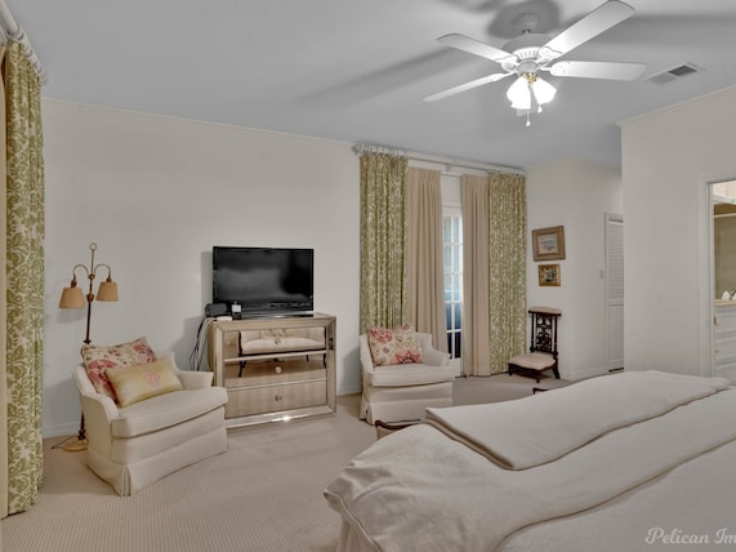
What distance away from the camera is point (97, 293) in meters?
3.47

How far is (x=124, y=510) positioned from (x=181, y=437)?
0.52 meters

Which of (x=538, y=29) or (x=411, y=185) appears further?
(x=411, y=185)

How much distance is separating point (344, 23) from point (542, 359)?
429 centimetres

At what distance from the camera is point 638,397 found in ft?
6.01

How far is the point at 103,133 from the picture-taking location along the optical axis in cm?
365

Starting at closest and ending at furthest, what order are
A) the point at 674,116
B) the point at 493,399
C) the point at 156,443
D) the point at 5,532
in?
the point at 5,532 < the point at 156,443 < the point at 674,116 < the point at 493,399

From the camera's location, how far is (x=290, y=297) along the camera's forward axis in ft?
13.8

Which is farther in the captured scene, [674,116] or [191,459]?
[674,116]

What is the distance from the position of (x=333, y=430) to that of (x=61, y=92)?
3.46 metres

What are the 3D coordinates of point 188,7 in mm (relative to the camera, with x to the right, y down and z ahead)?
(-967, -1454, 2306)

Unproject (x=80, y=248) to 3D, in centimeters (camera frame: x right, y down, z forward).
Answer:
(-239, -23, 357)

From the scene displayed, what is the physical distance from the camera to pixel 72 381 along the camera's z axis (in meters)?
3.55

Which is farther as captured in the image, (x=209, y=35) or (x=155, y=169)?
(x=155, y=169)

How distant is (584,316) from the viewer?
5.22 meters

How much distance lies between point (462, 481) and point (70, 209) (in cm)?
378

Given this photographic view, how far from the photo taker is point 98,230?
3.64 metres

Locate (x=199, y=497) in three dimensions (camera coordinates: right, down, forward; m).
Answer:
(-0.99, 1.30, 2.50)

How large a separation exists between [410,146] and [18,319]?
3769 millimetres

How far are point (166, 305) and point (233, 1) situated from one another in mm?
2599

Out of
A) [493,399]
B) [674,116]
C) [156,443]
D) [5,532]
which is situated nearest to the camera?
[5,532]

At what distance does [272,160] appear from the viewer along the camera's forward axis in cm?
431

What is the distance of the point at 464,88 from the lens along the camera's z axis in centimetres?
261
